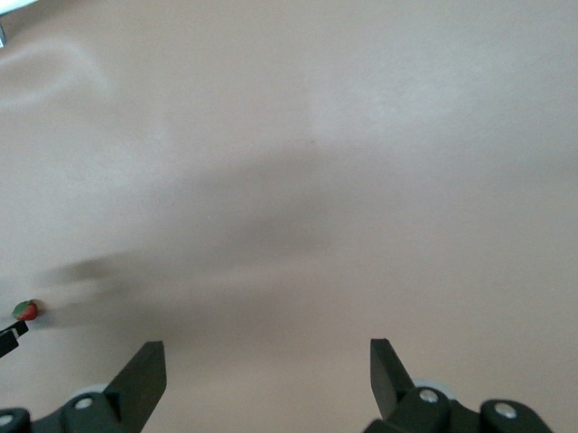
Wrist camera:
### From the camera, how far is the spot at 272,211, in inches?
Approximately 20.0 in.

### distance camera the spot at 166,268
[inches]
Approximately 21.8 in.

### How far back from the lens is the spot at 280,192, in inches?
Approximately 19.6 in.

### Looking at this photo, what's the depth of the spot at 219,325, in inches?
Approximately 22.3 in.

